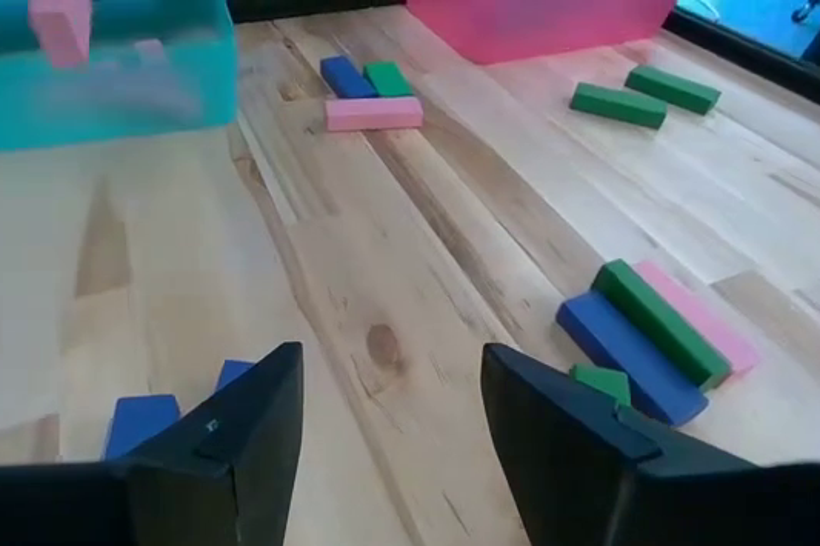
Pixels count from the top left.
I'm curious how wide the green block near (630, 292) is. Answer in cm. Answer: Looks like 1.8 cm.
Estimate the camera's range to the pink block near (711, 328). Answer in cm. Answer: Depth: 24.7 cm.
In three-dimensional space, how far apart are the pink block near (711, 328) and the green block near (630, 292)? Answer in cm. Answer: I'd say 4.2 cm.
